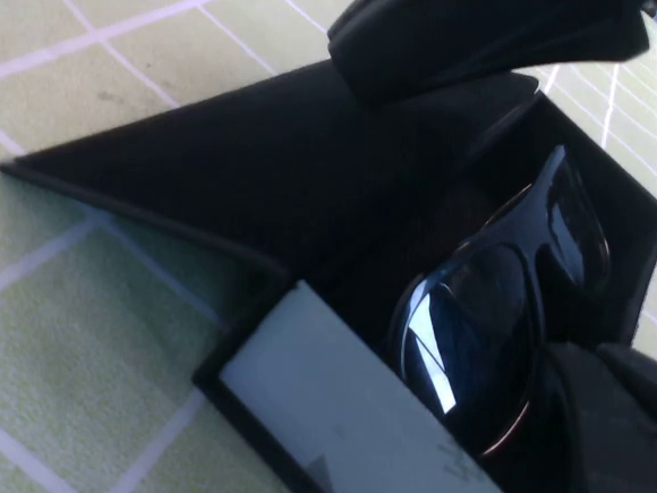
Q1. Which is nearest the camera out of the surface at x=107, y=475 and the surface at x=75, y=133?
A1. The surface at x=107, y=475 is nearer.

Q2. Which is nearest the camera out of the surface at x=306, y=20 and the surface at x=453, y=314?
A2. The surface at x=453, y=314 is nearer.

Q3. Which is nearest the camera out of the surface at x=324, y=342 and the surface at x=443, y=155?
A3. The surface at x=324, y=342 is nearer.

Q4. The surface at x=194, y=483 — depth?
A4. 11.8cm or so.

